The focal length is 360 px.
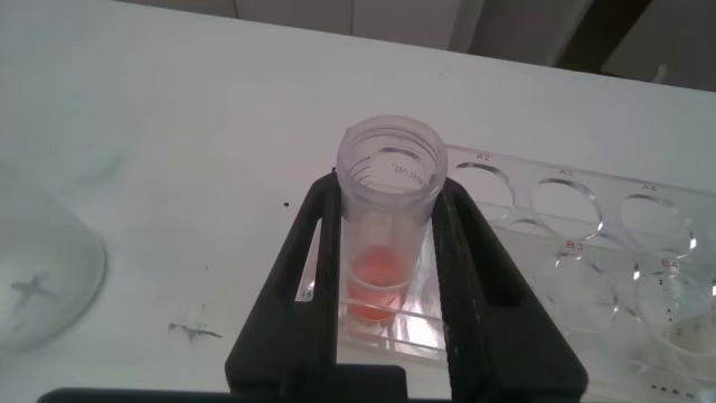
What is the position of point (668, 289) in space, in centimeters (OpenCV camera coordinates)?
(12.9, 3.5, 14.8)

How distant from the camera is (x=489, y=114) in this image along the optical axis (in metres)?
0.268

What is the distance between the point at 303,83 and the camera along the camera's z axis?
273mm

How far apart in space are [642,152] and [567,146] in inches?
2.17

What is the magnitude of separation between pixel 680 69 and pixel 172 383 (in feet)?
5.293

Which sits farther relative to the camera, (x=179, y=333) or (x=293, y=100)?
(x=293, y=100)

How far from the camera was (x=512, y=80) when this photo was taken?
28.5cm

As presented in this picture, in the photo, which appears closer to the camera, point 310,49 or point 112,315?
point 112,315

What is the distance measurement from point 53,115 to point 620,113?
0.413 meters

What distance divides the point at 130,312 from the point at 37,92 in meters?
0.189

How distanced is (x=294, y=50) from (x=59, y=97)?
0.172 metres

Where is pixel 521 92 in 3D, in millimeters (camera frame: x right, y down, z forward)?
(129, -87, 280)

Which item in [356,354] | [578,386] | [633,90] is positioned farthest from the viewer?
[633,90]

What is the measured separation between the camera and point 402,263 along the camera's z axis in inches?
5.40

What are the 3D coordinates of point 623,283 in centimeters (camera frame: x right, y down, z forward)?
(11.1, 3.2, 14.8)

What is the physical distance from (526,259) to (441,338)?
0.215 ft

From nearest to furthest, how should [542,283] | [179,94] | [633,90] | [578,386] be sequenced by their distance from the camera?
[578,386]
[542,283]
[179,94]
[633,90]

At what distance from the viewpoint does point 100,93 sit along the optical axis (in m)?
0.259

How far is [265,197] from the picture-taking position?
8.88 inches

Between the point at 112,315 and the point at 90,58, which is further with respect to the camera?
the point at 90,58

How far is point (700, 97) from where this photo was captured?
0.287m

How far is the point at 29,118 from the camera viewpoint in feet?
0.806

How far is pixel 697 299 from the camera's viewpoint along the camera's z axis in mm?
145
